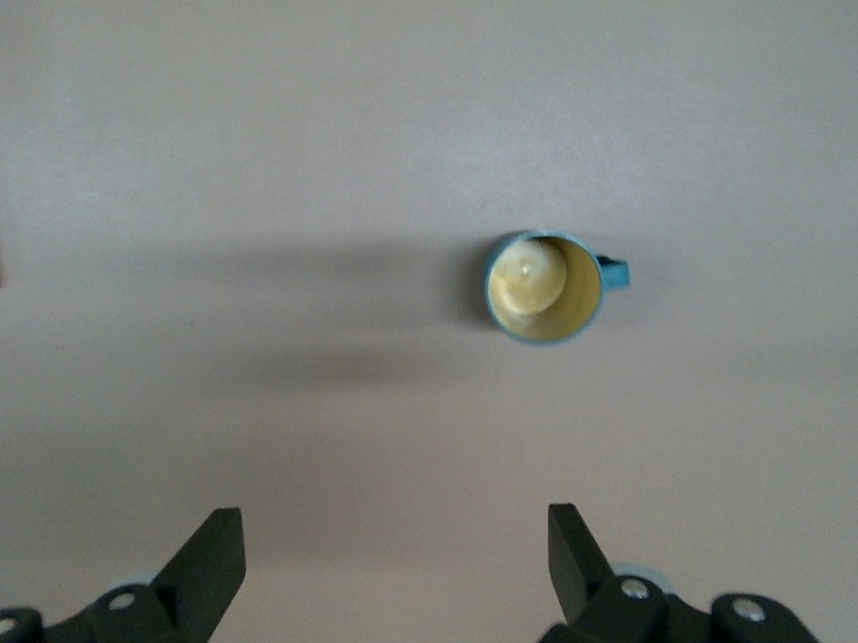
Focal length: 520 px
Q: Teleop check: in the wrist view, should I jog up or down to line up with the handle, and how far? Roughly is fine.
A: 3 inches up
Q: How far does the cup lie from the point of view of this shot? Roughly is fine.
A: 18 inches
Q: how far ahead of the gripper tips is the handle along its axis
Roughly is fine.
A: 10 inches
Q: Operator question: how far should I jog the arm left/right and up/down to center on the cup? Roughly is fine.
A: 4 inches to the right, 2 inches up
Q: Would lining up on the handle mean heading right?
A: yes
